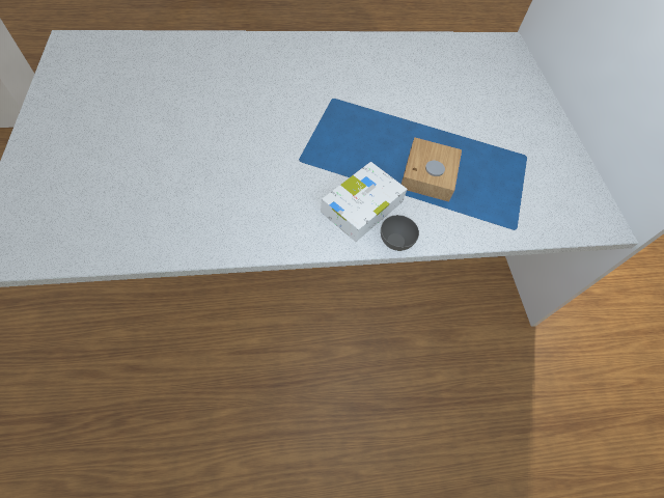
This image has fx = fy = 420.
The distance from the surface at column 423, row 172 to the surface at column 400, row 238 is 20.6cm.
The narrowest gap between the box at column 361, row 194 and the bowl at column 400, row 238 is 2.1cm.
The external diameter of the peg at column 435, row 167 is 5.3cm.
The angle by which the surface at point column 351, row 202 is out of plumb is 90°.
